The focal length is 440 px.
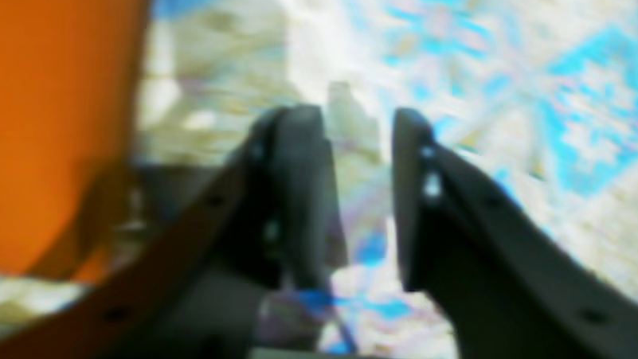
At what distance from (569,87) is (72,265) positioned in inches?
9.58

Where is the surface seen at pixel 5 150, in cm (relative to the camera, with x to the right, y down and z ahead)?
(-9.0, -0.9, 13.2)

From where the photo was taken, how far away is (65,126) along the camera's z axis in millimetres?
137

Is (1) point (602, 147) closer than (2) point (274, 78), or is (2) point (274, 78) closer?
(2) point (274, 78)

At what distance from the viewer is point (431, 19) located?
185mm

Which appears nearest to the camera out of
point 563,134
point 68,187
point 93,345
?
point 93,345

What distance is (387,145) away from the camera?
0.619ft

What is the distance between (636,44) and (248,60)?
234 millimetres

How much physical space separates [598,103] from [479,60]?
96mm

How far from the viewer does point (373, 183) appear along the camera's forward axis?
190mm

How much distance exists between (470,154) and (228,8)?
0.422ft

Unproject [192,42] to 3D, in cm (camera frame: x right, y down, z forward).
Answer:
(-4.3, -4.7, 15.0)

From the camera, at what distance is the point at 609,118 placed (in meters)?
0.246

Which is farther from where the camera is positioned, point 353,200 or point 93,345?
point 353,200

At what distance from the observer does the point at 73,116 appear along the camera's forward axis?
5.40 inches

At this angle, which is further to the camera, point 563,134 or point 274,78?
point 563,134

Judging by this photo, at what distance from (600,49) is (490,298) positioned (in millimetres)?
226

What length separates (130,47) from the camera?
5.53 inches

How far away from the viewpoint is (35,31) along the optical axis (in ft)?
0.423

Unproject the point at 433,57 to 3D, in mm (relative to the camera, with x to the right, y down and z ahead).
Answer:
(51, -54, 189)

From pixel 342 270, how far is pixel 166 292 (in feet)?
0.444

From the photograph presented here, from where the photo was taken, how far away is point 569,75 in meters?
0.226

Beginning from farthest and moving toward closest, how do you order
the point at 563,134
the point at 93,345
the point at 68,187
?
1. the point at 563,134
2. the point at 68,187
3. the point at 93,345
